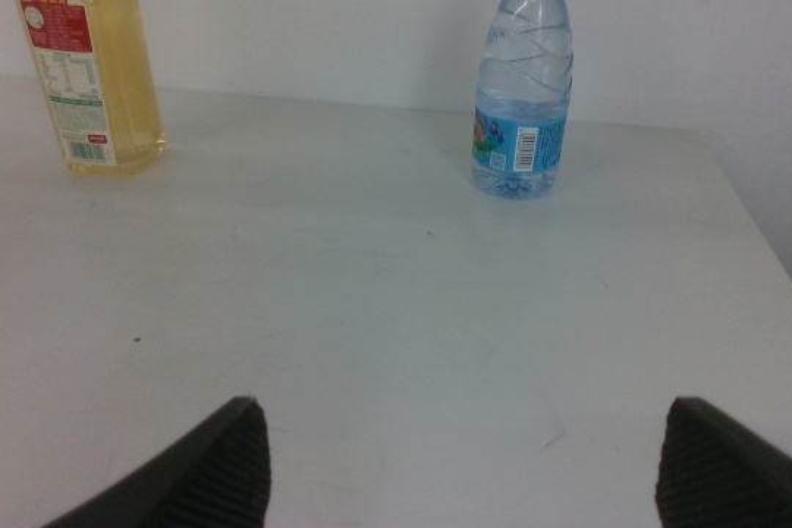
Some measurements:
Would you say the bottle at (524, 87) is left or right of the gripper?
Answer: Right
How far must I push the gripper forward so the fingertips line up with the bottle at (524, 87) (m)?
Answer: About 0.355 meters
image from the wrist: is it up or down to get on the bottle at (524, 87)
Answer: Up
